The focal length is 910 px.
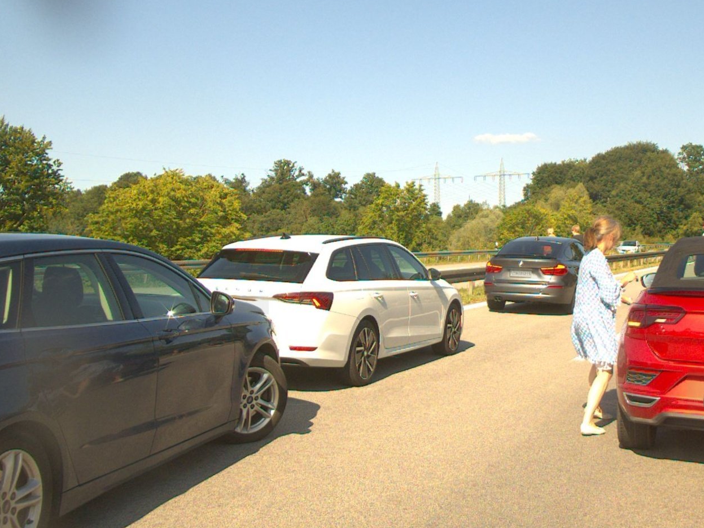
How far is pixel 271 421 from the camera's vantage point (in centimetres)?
680

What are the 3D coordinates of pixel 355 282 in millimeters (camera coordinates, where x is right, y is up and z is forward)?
(42, -176, 9193)

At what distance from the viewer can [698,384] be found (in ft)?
19.3

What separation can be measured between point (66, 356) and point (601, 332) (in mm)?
4240

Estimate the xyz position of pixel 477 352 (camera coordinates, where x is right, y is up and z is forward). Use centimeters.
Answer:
(163, -109, 1181)

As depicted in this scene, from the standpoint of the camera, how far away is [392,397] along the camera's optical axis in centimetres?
859

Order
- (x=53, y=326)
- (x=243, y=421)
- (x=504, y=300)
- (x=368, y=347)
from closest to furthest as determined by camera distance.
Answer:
(x=53, y=326)
(x=243, y=421)
(x=368, y=347)
(x=504, y=300)

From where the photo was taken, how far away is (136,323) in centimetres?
512

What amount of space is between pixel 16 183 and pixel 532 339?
31.5 meters

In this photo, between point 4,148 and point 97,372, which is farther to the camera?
point 4,148

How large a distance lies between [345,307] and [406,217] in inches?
2656

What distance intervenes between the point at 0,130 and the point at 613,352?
121ft

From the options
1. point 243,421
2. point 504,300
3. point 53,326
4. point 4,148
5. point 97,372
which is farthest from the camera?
point 4,148

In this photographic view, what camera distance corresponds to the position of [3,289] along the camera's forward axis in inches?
222

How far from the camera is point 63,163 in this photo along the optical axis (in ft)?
133

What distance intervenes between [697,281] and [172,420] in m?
3.51

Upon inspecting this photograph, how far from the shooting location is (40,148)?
39.6 metres

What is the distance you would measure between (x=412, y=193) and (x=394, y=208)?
6.34 feet

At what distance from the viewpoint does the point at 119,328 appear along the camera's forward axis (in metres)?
4.89

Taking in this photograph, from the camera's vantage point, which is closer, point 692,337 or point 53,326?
point 53,326

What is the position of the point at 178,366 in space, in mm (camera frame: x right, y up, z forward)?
(-1014, -571, 5412)

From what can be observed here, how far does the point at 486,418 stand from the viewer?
25.0 ft

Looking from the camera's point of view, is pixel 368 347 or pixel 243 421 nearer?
pixel 243 421
